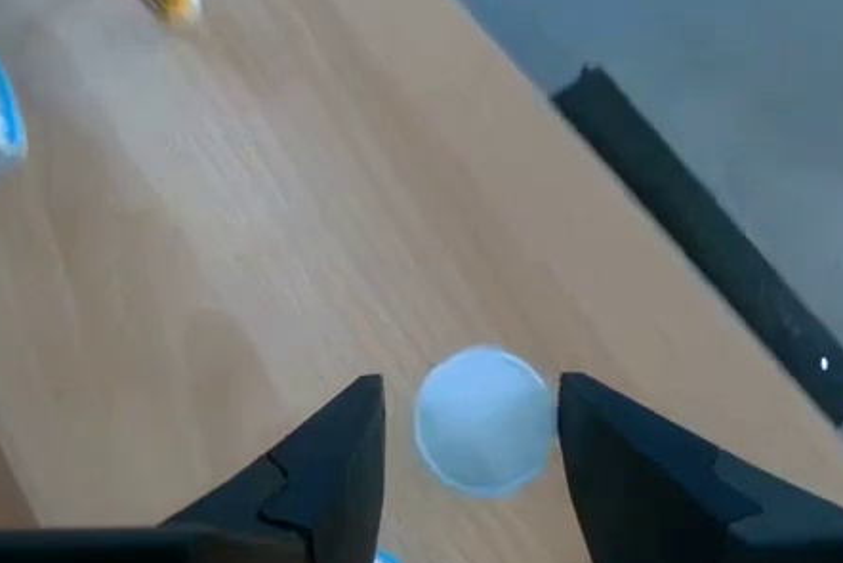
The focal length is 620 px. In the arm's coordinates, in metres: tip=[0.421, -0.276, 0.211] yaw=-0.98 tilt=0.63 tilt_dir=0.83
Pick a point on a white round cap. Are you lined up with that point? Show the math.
White round cap: at (479, 460)
Spot straight below the gripper: (484, 399)
Error right in the picture ≈ -0.001 m
Error up in the picture ≈ -0.011 m
Picture right, in the arm's axes = (cos(yaw), sin(yaw)) = (cos(-0.98), sin(-0.98)) = (0.557, -0.830)
Picture up, in the arm's axes = (-sin(yaw), cos(yaw)) = (0.830, 0.557)
Move = error right * picture right + error up * picture up = -0.001 * (0.557, -0.830) + (-0.011) * (0.830, 0.557) = (-0.010, -0.005) m
Target = tip + move = (0.421, -0.276) + (-0.010, -0.005) = (0.411, -0.281) m
Distance to move = sqrt((-0.010)^2 + (-0.005)^2) = 0.011 m
Lined up (within 0.02 m)? 0.011 < 0.02, so yes
